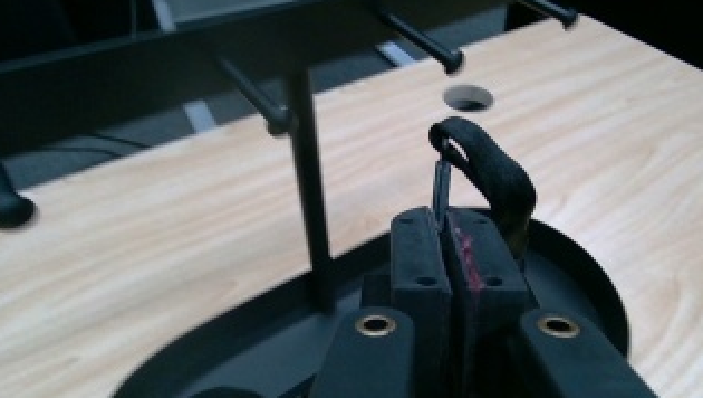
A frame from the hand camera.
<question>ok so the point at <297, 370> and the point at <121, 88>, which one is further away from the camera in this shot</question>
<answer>the point at <297, 370></answer>
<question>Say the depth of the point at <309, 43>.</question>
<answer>173mm</answer>
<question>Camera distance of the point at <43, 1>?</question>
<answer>1205mm</answer>
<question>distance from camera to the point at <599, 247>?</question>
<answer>330mm</answer>
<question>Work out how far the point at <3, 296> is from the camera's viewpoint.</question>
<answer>325mm</answer>
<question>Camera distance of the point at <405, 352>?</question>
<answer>64mm</answer>
